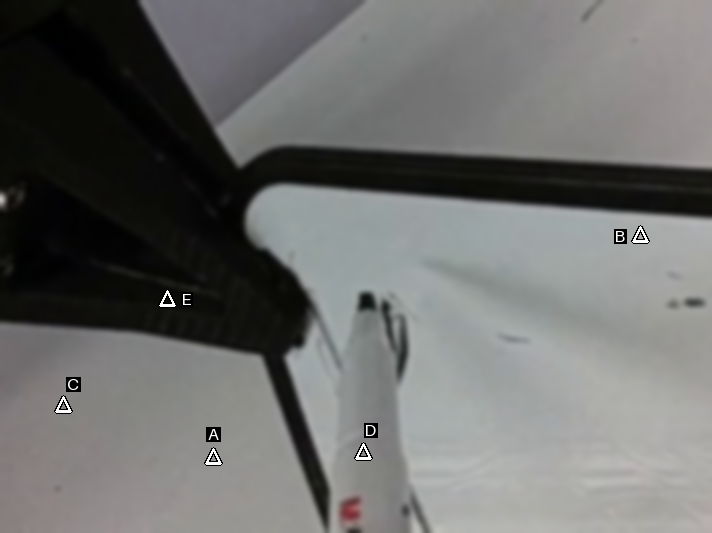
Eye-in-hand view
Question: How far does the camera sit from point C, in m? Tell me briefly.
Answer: Its depth is about 0.469 m.

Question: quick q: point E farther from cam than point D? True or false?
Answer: true

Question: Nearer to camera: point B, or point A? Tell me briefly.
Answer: Point B is closer.

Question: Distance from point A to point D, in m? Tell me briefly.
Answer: Around 0.302 m, point to point.

